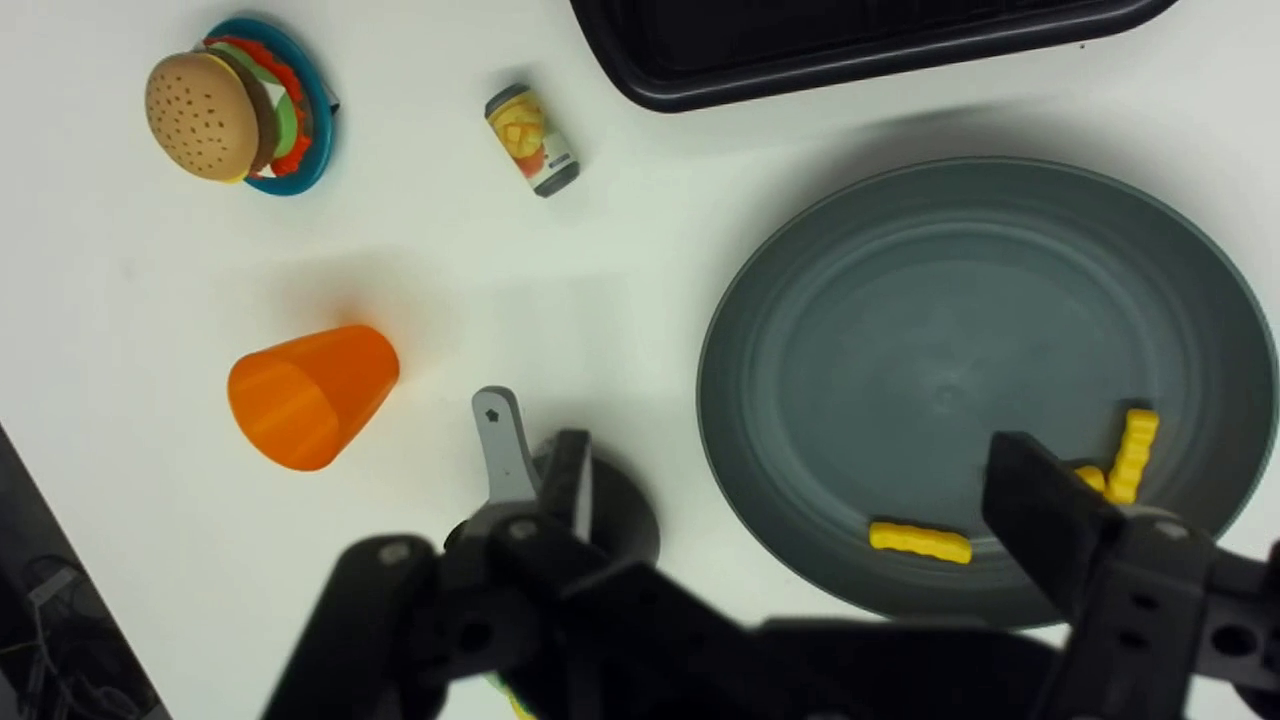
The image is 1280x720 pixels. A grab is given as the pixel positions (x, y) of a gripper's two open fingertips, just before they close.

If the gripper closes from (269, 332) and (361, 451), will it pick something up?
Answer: Yes

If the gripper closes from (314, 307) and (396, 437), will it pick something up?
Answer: No

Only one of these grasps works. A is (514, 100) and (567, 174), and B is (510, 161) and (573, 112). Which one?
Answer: B

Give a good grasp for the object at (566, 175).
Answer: [[510, 169], [571, 99]]

